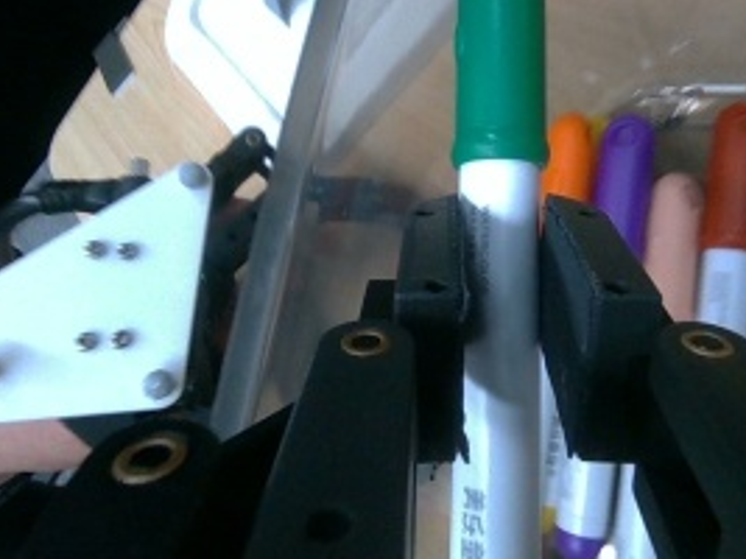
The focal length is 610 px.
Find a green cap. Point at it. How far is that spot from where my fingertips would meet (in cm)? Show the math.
Where the fingertips would meet: pixel (488, 258), depth ≈ 11.2 cm
Green cap: pixel (498, 43), depth ≈ 10.1 cm
Ahead = object depth − fingertip depth = 10.1 − 11.2 = -1.1 cm
Right of the fingertips ≈ 0.1 cm
Down from the fingertips ≈ -3.6 cm
Distance = √(ahead² + right² + down²) = √((-1.1)² + 0.1² + (-3.6)²) = 3.8 cm
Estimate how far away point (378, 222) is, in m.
0.245
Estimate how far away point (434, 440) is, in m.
0.083
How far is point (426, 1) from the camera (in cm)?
27.4
